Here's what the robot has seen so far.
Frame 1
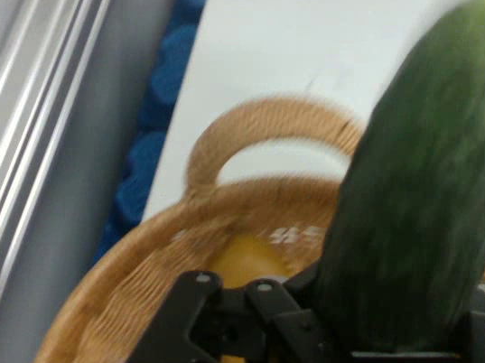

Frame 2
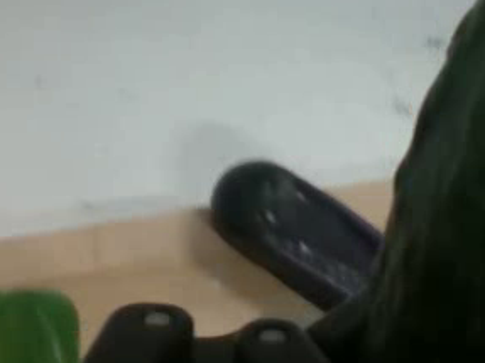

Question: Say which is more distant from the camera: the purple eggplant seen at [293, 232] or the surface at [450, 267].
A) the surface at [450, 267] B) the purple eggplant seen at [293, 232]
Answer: B

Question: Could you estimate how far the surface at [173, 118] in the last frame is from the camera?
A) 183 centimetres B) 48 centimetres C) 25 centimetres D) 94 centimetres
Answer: B

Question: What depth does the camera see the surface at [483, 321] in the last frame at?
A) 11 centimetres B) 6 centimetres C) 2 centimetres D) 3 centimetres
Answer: A

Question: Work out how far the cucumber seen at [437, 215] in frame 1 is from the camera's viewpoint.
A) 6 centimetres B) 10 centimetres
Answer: B

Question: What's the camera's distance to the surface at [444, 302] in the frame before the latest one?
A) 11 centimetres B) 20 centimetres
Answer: A

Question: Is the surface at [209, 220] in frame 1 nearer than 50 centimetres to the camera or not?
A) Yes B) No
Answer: A

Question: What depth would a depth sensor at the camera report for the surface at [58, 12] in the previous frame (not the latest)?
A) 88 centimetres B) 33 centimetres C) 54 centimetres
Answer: C

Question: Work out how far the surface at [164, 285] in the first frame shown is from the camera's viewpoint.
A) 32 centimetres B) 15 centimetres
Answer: A

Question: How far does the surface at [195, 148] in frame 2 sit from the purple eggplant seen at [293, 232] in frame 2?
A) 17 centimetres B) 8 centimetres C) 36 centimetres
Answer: B

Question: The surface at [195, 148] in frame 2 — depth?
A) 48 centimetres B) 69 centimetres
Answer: A

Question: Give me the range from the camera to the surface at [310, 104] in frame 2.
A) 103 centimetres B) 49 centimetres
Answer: B

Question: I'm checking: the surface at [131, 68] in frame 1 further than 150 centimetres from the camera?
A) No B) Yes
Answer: A

